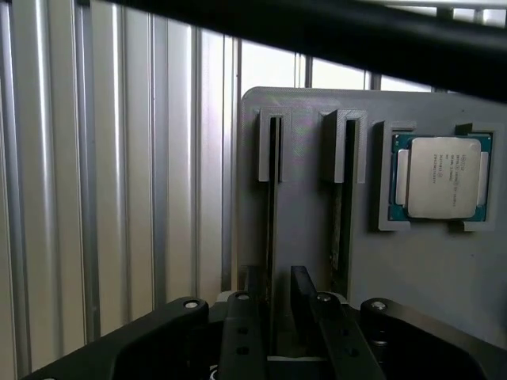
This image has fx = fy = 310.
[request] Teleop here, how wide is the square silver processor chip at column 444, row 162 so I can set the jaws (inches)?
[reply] Something like 1.5 inches.
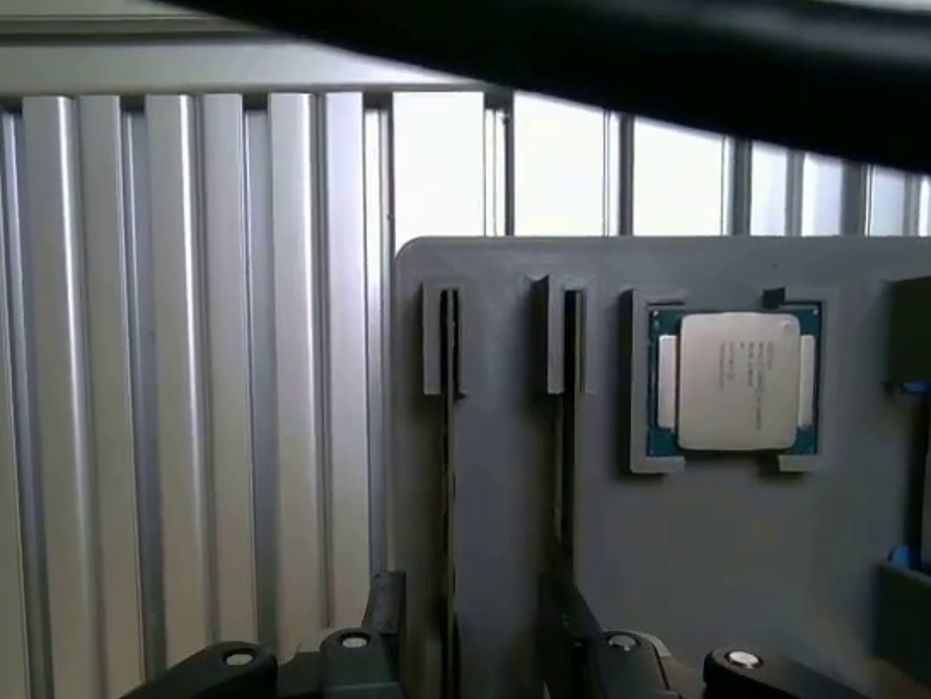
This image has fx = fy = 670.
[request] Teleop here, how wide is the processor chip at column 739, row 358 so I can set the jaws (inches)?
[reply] Something like 1.5 inches.
